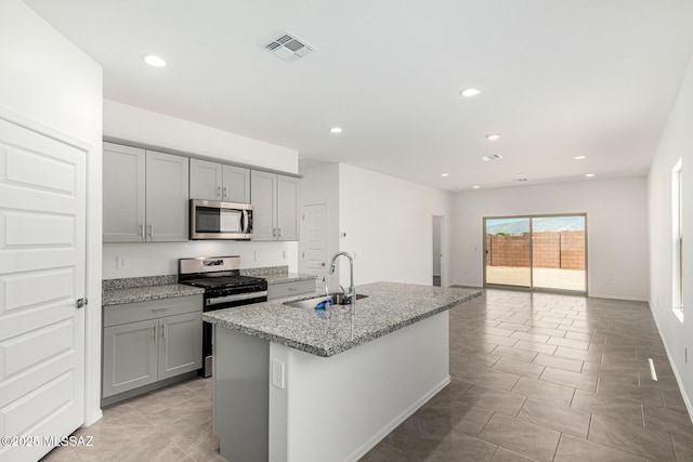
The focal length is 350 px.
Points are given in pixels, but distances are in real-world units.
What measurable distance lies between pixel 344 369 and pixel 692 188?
2.79m

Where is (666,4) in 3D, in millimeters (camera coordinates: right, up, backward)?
(1777, 1257, -1949)

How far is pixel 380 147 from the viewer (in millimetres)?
5051

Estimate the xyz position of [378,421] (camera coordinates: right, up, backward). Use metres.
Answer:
(0.22, -1.30, -2.39)

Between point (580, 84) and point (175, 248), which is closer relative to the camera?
point (580, 84)

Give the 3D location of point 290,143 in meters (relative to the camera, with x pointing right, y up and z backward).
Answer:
(-0.77, 1.21, -4.82)

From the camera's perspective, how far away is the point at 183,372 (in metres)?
3.31

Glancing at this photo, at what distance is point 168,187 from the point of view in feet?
11.5

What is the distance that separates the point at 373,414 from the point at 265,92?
2739 mm

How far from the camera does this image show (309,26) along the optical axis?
7.07 feet

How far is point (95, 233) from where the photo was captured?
259 centimetres

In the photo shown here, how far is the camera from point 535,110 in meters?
3.55

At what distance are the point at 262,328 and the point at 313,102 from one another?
2.30 meters

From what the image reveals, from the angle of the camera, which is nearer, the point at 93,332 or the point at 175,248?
the point at 93,332

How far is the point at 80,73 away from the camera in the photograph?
8.06 ft

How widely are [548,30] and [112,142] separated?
3458mm

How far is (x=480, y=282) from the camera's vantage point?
31.5 ft

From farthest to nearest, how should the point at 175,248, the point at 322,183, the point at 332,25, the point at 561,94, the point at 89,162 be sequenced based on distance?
the point at 322,183 → the point at 175,248 → the point at 561,94 → the point at 89,162 → the point at 332,25

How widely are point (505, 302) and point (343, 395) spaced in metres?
6.23

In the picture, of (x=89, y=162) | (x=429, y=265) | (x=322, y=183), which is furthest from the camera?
(x=429, y=265)

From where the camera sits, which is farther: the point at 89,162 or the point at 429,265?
the point at 429,265

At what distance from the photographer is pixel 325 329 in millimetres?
1893

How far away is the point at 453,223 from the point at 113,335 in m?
8.82
